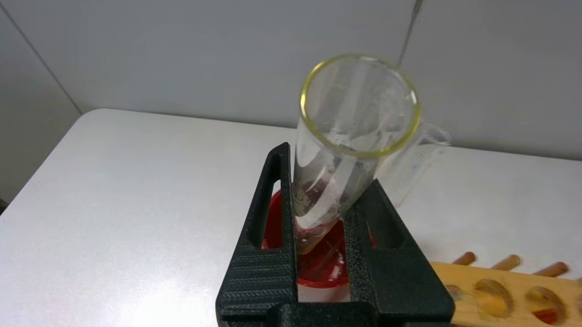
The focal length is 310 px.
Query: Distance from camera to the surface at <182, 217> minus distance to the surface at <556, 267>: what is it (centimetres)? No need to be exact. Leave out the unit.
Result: 11
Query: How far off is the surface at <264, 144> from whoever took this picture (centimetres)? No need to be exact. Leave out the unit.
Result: 38
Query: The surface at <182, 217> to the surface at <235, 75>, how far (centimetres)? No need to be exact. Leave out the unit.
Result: 17
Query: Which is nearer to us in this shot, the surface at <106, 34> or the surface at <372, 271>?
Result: surface at <372, 271>
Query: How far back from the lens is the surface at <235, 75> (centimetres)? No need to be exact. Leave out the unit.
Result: 35
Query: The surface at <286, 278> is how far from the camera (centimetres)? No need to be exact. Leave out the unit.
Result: 7
